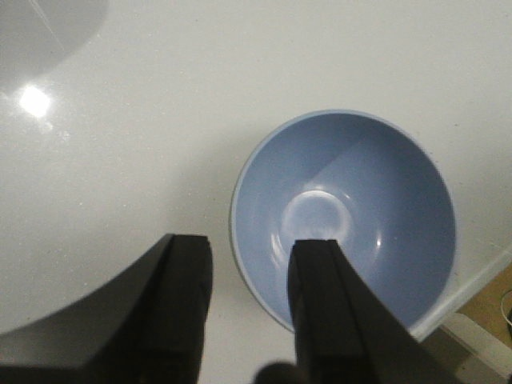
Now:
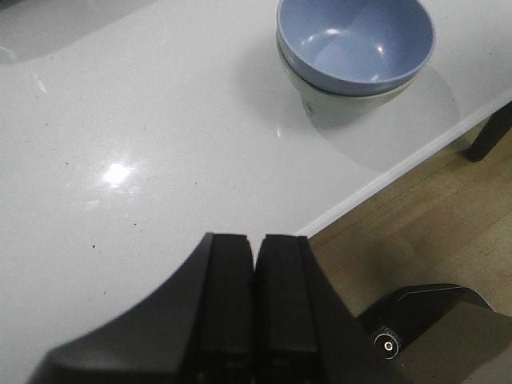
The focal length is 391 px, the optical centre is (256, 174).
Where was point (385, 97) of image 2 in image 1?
hidden
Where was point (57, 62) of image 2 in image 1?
out of view
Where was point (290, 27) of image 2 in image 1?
[247, 203]
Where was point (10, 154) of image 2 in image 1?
out of view
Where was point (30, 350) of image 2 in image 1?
out of view
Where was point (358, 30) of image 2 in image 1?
[340, 176]
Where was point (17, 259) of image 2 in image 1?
out of view
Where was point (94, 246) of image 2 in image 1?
out of view
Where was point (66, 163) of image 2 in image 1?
out of view
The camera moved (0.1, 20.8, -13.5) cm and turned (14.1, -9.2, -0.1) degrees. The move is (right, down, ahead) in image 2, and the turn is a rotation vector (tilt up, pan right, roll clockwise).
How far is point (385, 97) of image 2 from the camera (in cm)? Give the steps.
Match in image 1: hidden, so can't triangulate
Depth ≈ 32.3 cm
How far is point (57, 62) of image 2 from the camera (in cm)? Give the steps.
Match in image 1: out of view, so can't triangulate
Depth ≈ 42.1 cm
